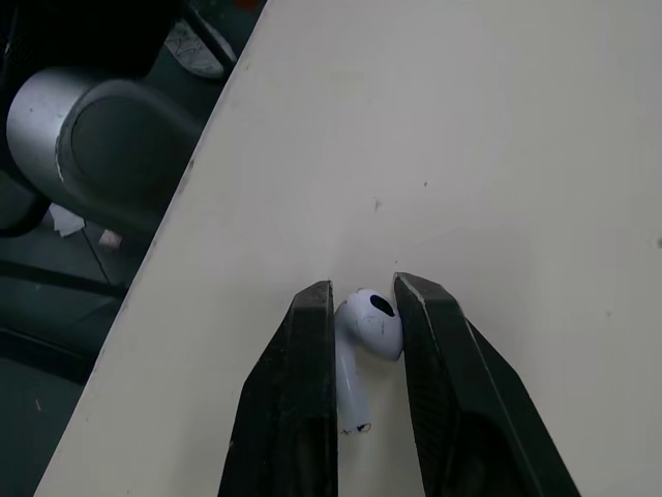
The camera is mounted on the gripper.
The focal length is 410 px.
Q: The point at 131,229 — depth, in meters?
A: Approximately 0.268 meters
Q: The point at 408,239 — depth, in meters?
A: Approximately 0.106 meters
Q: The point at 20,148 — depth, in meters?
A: Approximately 0.222 meters
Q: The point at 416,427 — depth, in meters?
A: Approximately 0.079 meters
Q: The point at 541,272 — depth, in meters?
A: Approximately 0.103 meters
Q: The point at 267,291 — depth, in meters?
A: Approximately 0.105 meters
